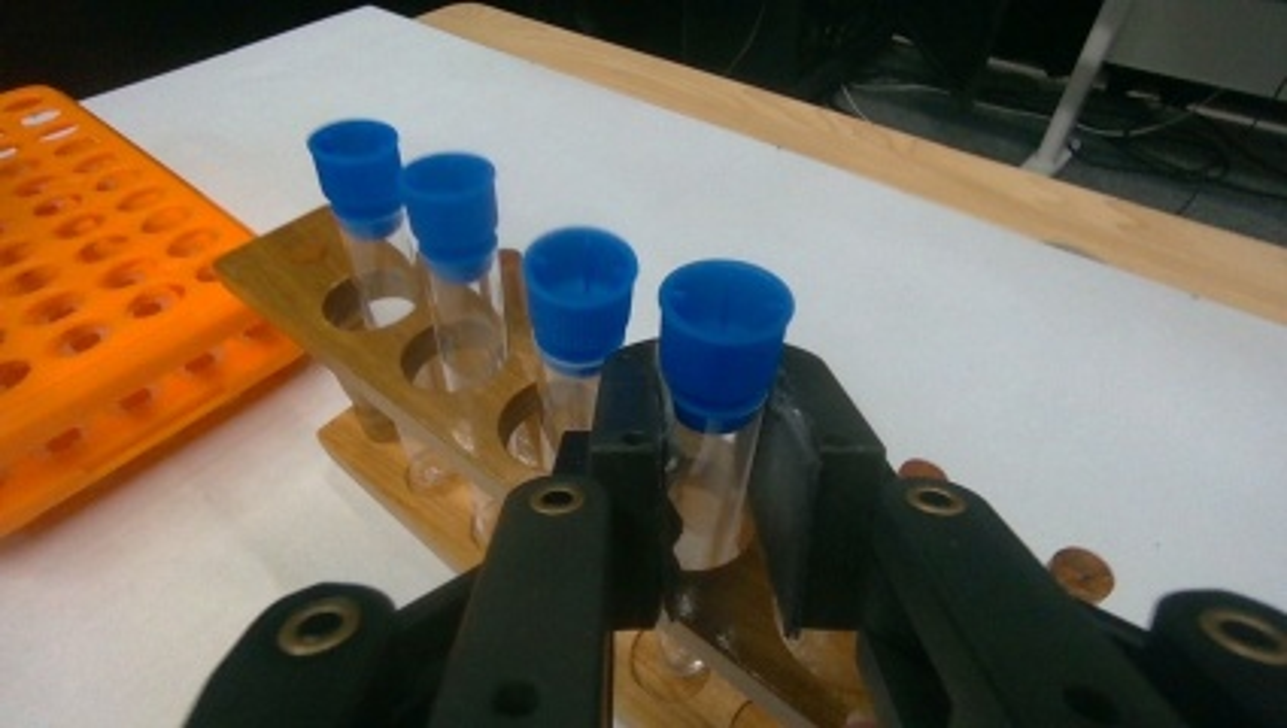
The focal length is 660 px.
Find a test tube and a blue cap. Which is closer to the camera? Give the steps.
Test tube: pixel (356, 144), depth ≈ 12.6 cm
Blue cap: pixel (726, 298), depth ≈ 7.1 cm
Depths: 7.1 < 12.6
Closer: blue cap
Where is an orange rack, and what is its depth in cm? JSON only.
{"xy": [135, 344], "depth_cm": 19.7}
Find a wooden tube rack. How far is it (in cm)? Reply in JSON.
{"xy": [286, 274], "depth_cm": 15.9}
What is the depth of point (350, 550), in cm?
20.2
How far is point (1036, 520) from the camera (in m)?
0.203
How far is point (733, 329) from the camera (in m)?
0.069
